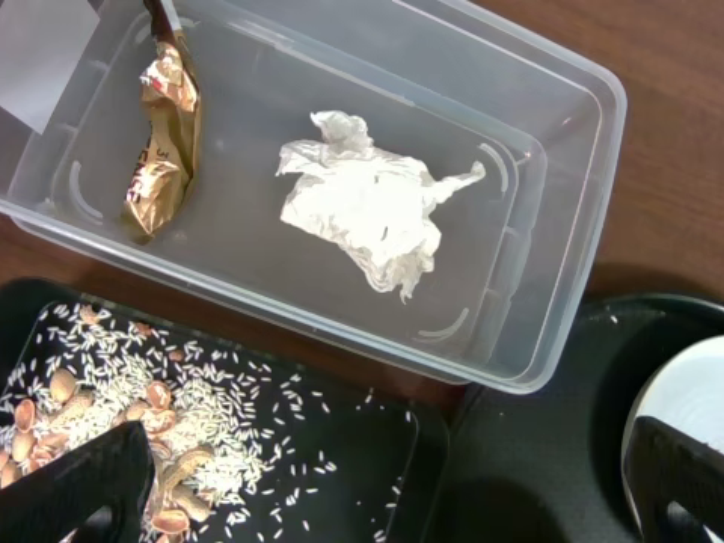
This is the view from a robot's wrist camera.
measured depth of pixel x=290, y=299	32.9 cm.
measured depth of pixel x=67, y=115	32.1 cm.
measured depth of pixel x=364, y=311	33.3 cm.
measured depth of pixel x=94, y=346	31.4 cm.
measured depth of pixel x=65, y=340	31.3 cm.
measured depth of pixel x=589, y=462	34.1 cm.
